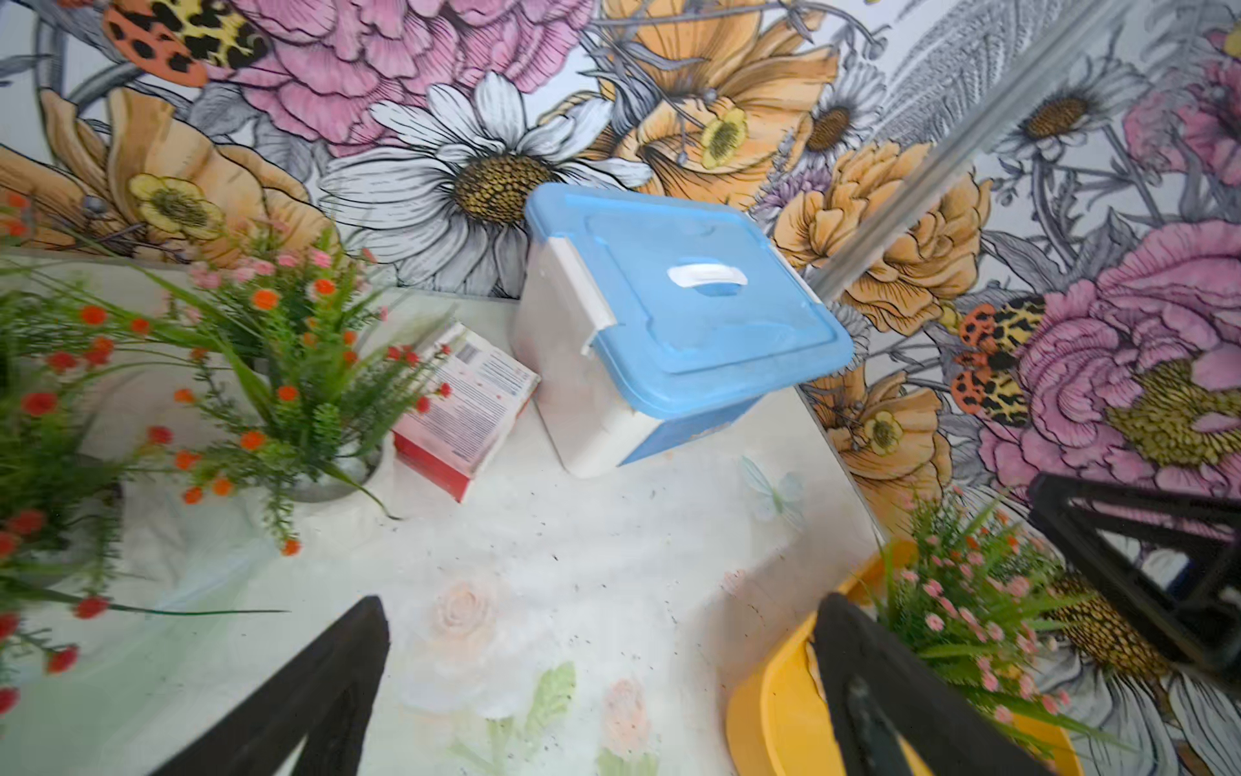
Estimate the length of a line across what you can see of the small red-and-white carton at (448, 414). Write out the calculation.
Actual span ≈ 13.3 cm
Opposite edges: (413, 468), (494, 345)
Span in the image = √((494 − 413)² + (468 − 345)²) = 147 px
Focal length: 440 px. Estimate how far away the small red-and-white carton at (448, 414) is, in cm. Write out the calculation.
Depth = focal length × actual span ÷ span in the image = 440 × 13.3 ÷ 147 = 39.8 cm
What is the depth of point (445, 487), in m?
0.38
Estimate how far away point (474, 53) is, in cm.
36.8
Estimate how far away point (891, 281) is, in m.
0.68
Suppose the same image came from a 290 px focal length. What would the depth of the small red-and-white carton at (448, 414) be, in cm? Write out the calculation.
Depth = focal length × actual span ÷ span in the image = 290 × 13.3 ÷ 147 = 26.2 cm
